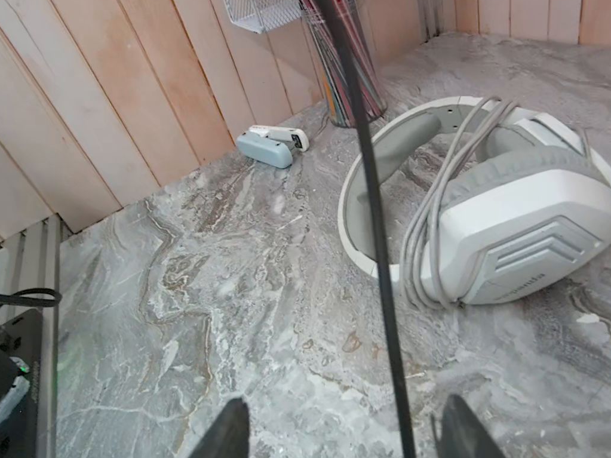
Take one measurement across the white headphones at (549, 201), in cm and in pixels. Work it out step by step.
Real size ~ 11.3 cm
Edges: (542, 113), (556, 280)
Size in the image = sqrt((556 - 542)**2 + (280 - 113)**2) = 168 px
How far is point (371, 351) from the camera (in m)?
0.28
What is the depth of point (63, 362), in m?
0.35
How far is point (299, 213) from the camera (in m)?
0.43
